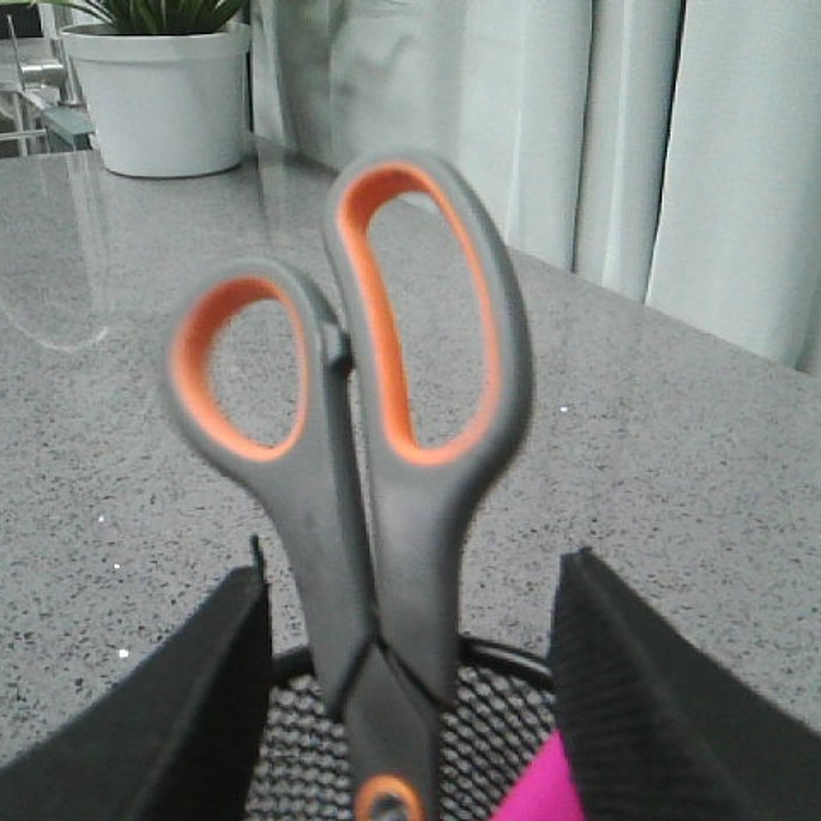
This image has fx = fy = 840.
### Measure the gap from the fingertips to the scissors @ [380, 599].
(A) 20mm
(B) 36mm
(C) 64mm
A

